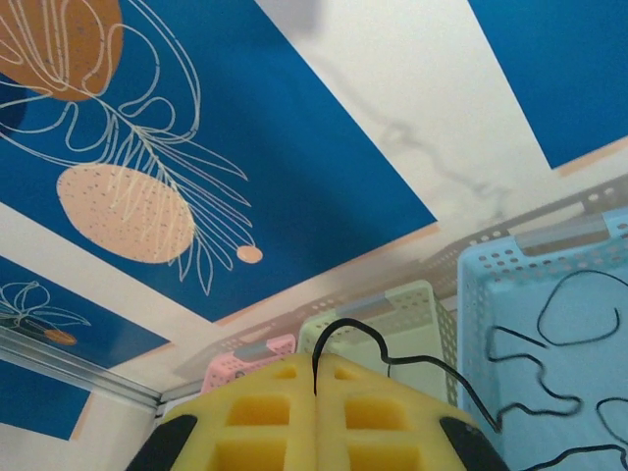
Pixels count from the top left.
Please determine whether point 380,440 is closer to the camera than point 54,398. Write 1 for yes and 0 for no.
1
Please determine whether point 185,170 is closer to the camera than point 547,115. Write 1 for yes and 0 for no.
0
